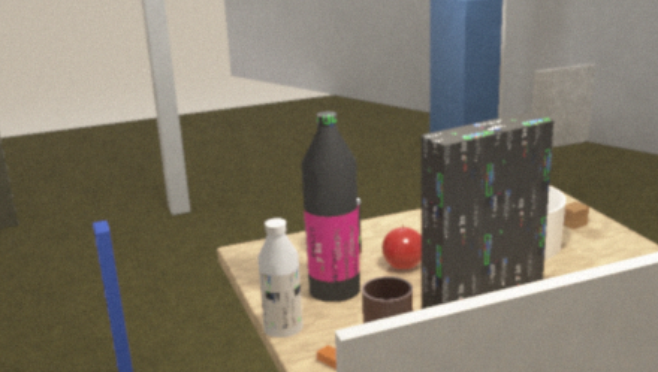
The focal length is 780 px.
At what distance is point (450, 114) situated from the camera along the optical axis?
287.3cm

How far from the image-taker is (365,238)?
5.002ft

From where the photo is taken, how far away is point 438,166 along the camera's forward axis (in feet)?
3.458

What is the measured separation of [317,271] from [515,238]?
1.080ft

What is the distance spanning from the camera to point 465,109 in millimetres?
2779

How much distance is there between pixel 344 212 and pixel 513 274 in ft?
0.919

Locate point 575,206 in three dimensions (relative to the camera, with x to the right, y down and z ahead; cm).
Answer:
(48.7, 4.2, 152.3)

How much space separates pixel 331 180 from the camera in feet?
3.992

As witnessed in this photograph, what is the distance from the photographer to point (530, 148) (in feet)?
3.650

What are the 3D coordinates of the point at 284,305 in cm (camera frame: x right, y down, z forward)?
(-6.6, 18.1, 118.4)

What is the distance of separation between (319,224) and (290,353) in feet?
0.689

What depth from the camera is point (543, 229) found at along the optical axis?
3.864ft

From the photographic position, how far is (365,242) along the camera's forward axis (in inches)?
59.28

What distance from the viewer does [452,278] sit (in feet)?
3.655

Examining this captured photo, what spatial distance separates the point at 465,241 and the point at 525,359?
0.779 feet

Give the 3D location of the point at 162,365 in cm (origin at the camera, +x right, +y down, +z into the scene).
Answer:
(-58.3, 63.0, 276.9)
